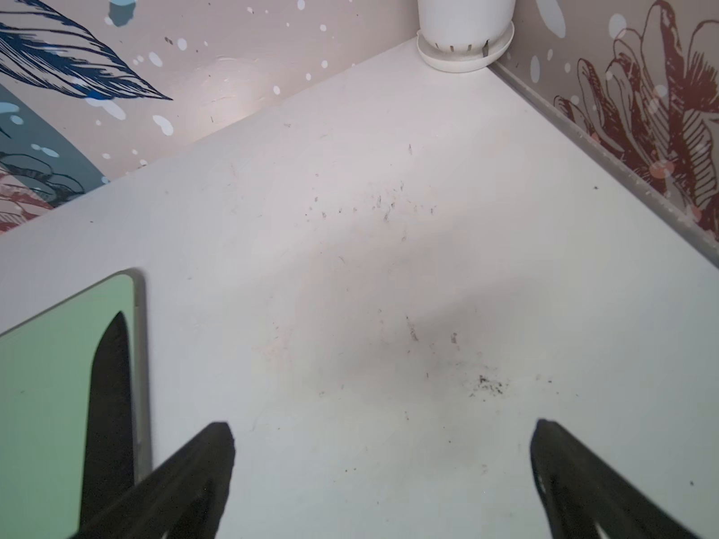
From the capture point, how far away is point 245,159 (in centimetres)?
39.8

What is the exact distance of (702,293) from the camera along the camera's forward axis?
0.676 ft

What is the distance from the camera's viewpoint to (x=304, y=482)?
0.700ft

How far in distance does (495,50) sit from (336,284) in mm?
337

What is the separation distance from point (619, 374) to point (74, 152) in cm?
67.0

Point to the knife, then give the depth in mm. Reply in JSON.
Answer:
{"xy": [108, 401], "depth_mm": 278}

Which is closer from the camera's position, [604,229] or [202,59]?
[604,229]

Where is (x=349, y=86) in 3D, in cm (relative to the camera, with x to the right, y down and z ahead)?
(-1.2, -24.0, 42.6)

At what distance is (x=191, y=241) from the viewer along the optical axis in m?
0.352

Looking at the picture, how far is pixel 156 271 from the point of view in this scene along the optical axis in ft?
1.120

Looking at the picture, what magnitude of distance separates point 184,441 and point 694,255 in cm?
42.3

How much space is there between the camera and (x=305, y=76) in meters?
0.461

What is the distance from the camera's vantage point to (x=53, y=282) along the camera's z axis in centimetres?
37.1

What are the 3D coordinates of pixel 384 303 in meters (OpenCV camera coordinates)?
(0.023, 0.027, 0.262)

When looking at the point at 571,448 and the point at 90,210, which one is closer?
the point at 571,448

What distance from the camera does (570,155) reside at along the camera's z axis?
29.0cm

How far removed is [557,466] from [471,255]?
0.658 ft

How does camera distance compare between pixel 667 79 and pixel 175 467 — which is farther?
pixel 667 79
